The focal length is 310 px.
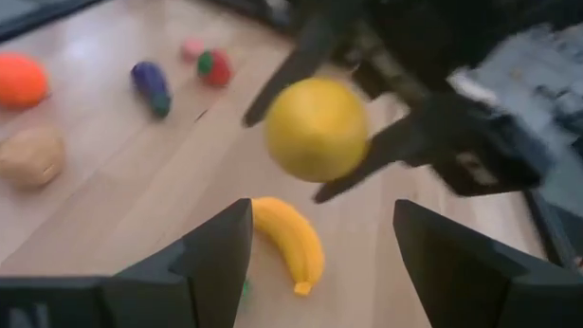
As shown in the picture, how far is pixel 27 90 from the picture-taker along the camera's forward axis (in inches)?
11.21

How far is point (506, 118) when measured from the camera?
0.154 meters

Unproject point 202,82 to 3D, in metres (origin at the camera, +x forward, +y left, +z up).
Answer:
(0.406, 0.118, 0.108)

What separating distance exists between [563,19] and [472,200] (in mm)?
374

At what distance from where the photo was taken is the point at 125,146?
0.304 meters

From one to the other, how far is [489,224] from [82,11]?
2.080ft

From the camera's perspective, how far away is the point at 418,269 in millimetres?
87

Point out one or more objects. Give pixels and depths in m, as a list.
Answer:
- lemon (316, 128): 0.114 m

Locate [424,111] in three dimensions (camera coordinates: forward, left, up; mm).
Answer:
(146, -63, 25)

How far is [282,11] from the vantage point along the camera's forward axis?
1.866ft

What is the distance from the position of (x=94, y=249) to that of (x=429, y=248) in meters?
0.247

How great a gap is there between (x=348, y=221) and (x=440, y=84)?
8.21 inches

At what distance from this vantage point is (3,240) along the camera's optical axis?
8.58 inches

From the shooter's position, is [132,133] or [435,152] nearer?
[435,152]

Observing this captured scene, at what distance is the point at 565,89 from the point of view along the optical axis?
3.502 m

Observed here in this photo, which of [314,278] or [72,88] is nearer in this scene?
[314,278]

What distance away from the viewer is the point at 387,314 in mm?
284

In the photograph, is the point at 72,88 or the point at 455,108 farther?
the point at 72,88
